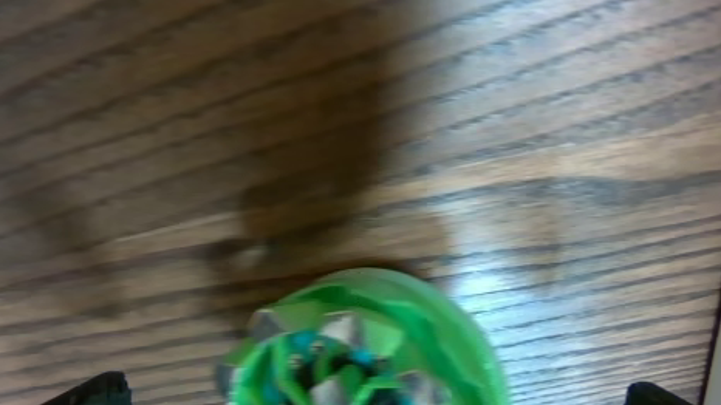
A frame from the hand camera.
Work out how far the spot at (x=659, y=10) is from the camera's viewpoint. Reply in plain English.
Answer: The spot at (x=659, y=10) has a depth from the camera of 8.5 cm.
What is the depth value of the green toy at (x=364, y=390)? Reply in plain English.
Answer: The green toy at (x=364, y=390) appears at a camera distance of 8.0 cm.
Please report the distance between the lens and the spot at (x=116, y=164). Reply in plain English.
Answer: The distance from the camera to the spot at (x=116, y=164) is 9.5 cm.
how far the spot at (x=116, y=164) from the spot at (x=395, y=183)
Reply in plain English.
Answer: The distance separating the spot at (x=116, y=164) and the spot at (x=395, y=183) is roughly 5.2 cm.
Given the spot at (x=590, y=360) and the spot at (x=627, y=73), return the one closer to the camera. Reply in plain English.
Answer: Between the spot at (x=590, y=360) and the spot at (x=627, y=73), the one more in the foreground is the spot at (x=627, y=73).
